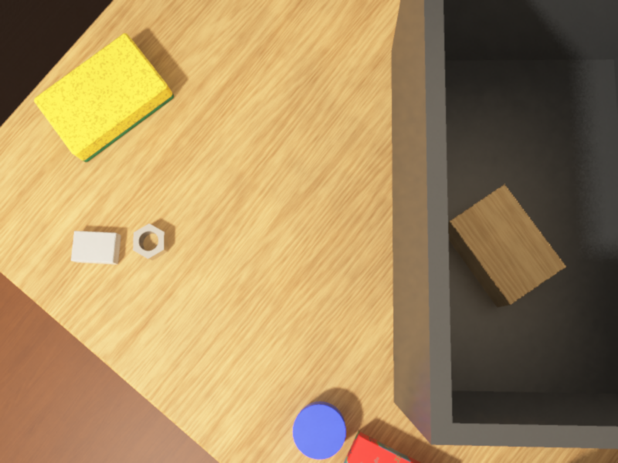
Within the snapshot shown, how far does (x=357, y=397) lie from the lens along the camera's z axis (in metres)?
0.531

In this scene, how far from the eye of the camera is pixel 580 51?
55.0 cm

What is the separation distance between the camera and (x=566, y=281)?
0.536m

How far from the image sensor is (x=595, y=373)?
52.3cm

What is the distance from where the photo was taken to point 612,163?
0.550m

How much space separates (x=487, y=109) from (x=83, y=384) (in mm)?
926

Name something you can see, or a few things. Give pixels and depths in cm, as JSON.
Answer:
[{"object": "nut", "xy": [141, 237], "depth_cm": 55.2}]

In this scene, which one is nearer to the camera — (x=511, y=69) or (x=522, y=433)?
(x=522, y=433)

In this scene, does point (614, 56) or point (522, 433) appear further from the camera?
point (614, 56)

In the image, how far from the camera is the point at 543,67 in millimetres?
566

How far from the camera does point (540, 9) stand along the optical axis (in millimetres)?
482

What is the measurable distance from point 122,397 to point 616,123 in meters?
0.951

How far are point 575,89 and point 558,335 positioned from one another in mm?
210

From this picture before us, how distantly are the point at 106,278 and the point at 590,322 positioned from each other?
40.0 cm

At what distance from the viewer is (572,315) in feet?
1.742

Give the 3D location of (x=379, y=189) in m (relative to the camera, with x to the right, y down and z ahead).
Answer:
(0.060, -0.036, 0.558)

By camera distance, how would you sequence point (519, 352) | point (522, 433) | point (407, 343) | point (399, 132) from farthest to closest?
point (519, 352)
point (399, 132)
point (407, 343)
point (522, 433)

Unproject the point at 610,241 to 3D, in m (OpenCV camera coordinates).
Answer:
(0.247, 0.008, 0.539)
